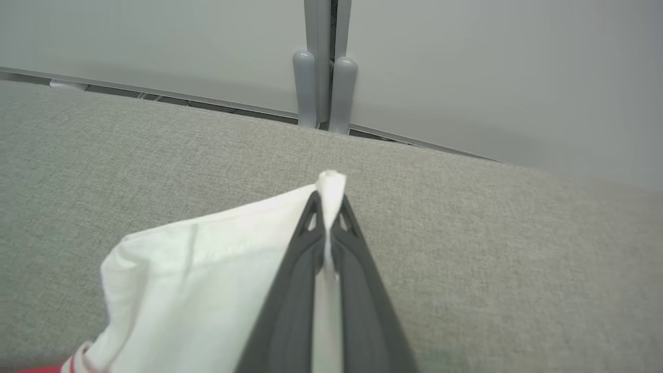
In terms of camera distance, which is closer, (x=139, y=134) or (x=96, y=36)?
(x=139, y=134)

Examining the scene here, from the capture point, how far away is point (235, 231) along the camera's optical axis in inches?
5.68

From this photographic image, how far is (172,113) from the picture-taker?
200 mm

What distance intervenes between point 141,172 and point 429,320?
0.651ft

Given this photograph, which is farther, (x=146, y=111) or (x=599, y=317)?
(x=146, y=111)

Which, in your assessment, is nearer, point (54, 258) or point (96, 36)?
point (54, 258)

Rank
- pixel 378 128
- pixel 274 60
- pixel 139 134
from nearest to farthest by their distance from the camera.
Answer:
pixel 139 134
pixel 274 60
pixel 378 128

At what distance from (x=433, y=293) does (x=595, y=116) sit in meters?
0.449

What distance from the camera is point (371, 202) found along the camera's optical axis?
0.536ft

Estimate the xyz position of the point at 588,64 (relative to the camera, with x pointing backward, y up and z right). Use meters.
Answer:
(-0.305, 0.153, 0.333)

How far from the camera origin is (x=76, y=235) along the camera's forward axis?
0.141 metres

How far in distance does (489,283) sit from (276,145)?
0.163m

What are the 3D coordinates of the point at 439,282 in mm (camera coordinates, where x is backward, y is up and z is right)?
(-140, -55, 62)

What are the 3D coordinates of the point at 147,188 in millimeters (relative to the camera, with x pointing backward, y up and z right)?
(-160, -3, -117)

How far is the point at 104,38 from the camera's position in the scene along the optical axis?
0.446 metres

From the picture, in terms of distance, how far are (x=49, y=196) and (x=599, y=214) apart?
0.375 metres

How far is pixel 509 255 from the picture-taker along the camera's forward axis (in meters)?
0.151

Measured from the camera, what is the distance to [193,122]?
0.644 ft

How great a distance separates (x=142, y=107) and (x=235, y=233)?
0.148 m

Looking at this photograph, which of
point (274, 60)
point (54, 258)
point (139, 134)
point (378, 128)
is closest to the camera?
point (54, 258)

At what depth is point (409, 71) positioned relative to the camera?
0.385 m

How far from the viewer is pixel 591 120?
1.225 feet

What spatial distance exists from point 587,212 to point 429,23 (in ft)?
0.900
